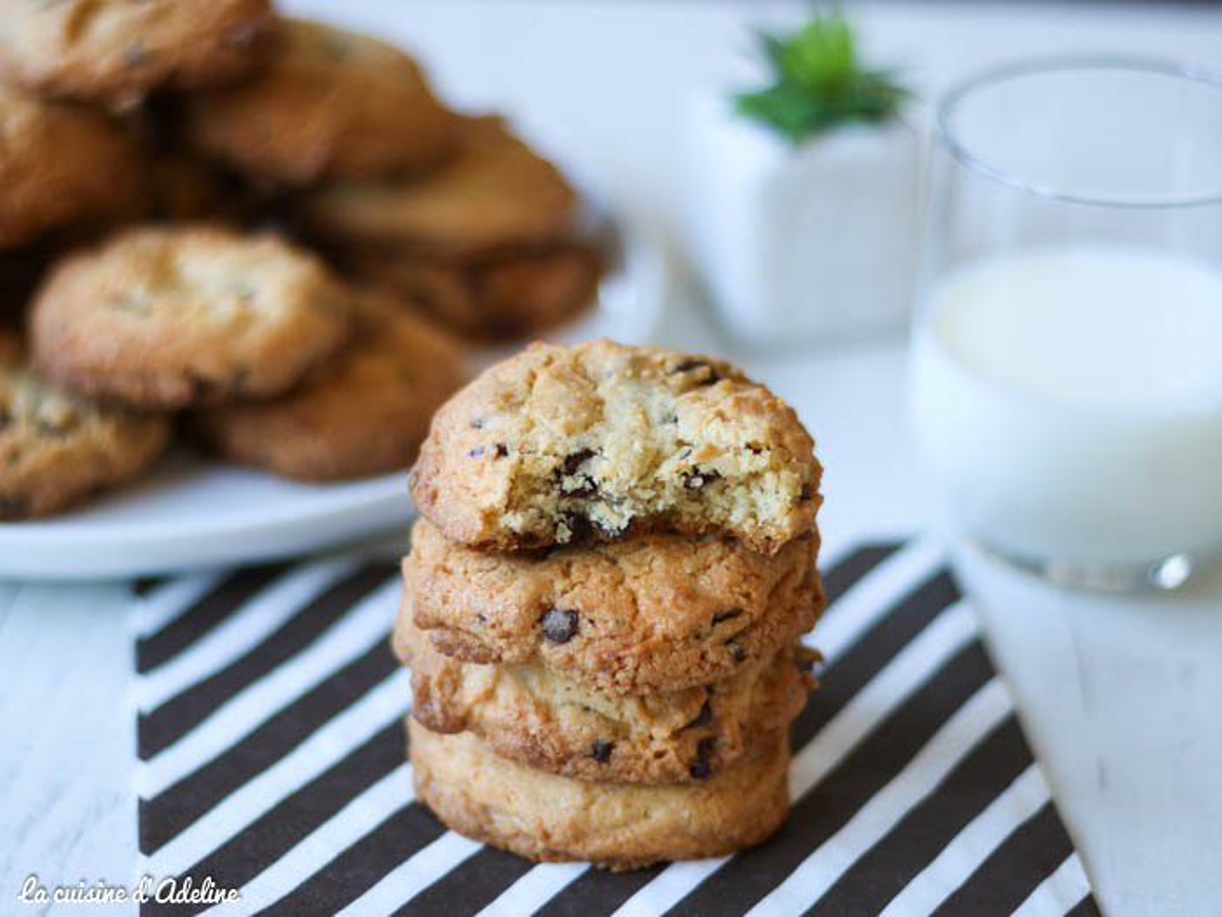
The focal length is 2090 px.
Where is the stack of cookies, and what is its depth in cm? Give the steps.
Pixel: (608, 603)
Edges: (592, 860), (629, 346)
Size in pixels = sqrt((629 - 592)^2 + (860 - 346)^2) = 515 px
True size: about 9.5 cm
Depth = focal length * true size / size in pixels = 2090 * 9.5 / 515 = 38.6 cm
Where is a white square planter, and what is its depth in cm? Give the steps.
Pixel: (802, 226)
Edges: (686, 147), (910, 297)
Size in pixels = sqrt((910 - 686)^2 + (297 - 147)^2) = 270 px
True size: about 7.5 cm
Depth = focal length * true size / size in pixels = 2090 * 7.5 / 270 = 58.1 cm
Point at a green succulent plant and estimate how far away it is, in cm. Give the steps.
Pixel: (819, 81)
Edges: (734, 96), (905, 88)
Size in pixels = sqrt((905 - 734)^2 + (96 - 88)^2) = 171 px
True size: about 4.7 cm
Depth = focal length * true size / size in pixels = 2090 * 4.7 / 171 = 57.4 cm
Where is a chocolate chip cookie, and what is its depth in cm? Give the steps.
Pixel: (617, 453)
Edges: (421, 449), (812, 453)
Size in pixels = sqrt((812 - 421)^2 + (453 - 449)^2) = 391 px
True size: about 7.1 cm
Depth = focal length * true size / size in pixels = 2090 * 7.1 / 391 = 38.0 cm
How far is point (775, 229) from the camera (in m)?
0.573
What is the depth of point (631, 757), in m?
0.390
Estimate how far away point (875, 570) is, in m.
0.491
